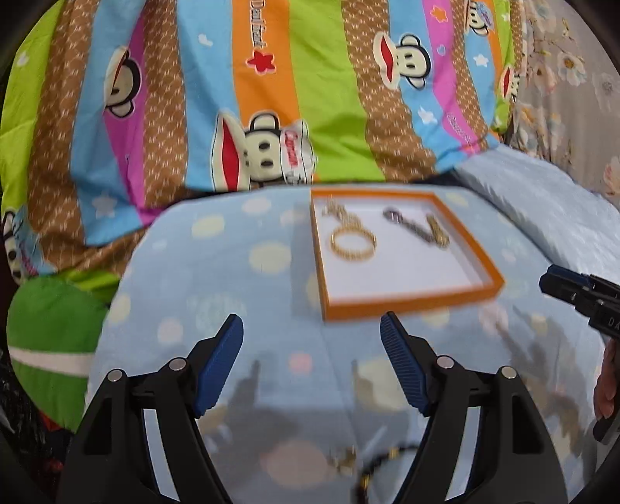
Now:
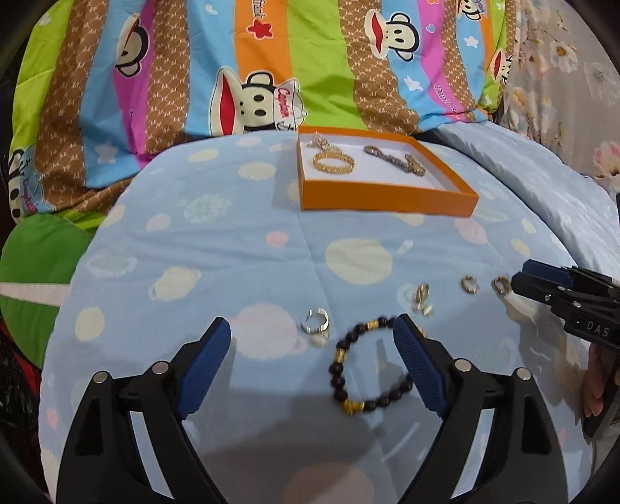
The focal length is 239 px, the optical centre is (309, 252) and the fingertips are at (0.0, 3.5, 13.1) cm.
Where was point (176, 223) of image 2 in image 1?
[189, 333]
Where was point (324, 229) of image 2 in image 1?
[349, 349]
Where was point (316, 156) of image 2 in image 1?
[333, 233]
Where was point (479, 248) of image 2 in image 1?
[500, 342]
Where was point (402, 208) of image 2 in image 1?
[427, 307]
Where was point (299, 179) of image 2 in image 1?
[318, 272]
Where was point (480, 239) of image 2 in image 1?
[502, 328]
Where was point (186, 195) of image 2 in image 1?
[196, 291]
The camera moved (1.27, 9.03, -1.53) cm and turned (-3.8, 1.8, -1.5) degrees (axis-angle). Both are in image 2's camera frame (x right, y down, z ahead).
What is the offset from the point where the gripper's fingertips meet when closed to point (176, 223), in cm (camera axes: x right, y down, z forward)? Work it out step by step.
Same point in image 1: (189, 333)
Lens distortion: too large to triangulate
Depth ≈ 21.0 cm
Right of the camera ≈ -13.3 cm
Down from the camera ≈ -2.9 cm
Offset = (right, down, depth) − fingertips = (-13.3, -2.9, 21.0) − (0.0, 3.5, 13.1) = (-13.3, -6.4, 7.9) cm
Between the fingers? no
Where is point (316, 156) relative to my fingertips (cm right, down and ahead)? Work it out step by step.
Same point in image 1: (333, 233)
Lens distortion: too large to triangulate
Depth ≈ 30.9 cm
Right of the camera ≈ 0.9 cm
Down from the camera ≈ -13.0 cm
Offset = (right, down, depth) − fingertips = (0.9, -13.0, 30.9) − (0.0, 3.5, 13.1) = (0.9, -16.5, 17.8) cm
Between the fingers? no
